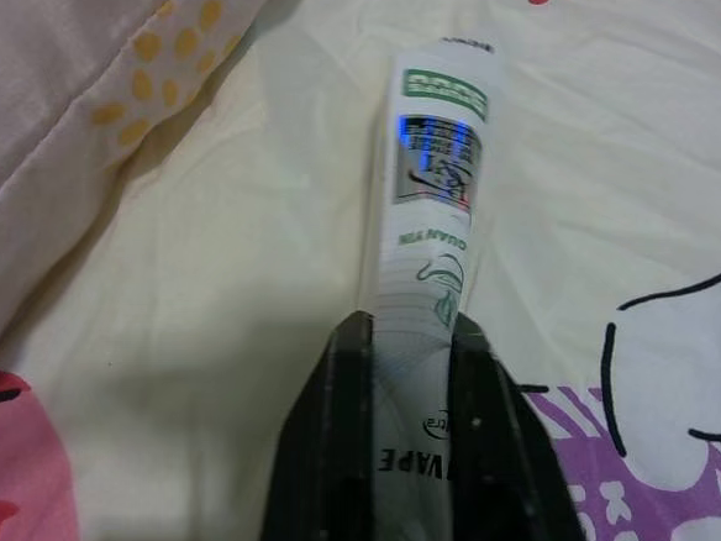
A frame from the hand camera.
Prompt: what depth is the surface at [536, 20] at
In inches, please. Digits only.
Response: 7

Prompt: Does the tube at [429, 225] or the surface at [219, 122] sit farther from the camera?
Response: surface at [219, 122]

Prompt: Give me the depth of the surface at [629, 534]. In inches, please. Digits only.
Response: 5

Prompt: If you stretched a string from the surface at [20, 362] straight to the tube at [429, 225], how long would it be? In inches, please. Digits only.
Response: 4

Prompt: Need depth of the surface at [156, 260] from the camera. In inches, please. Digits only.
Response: 5

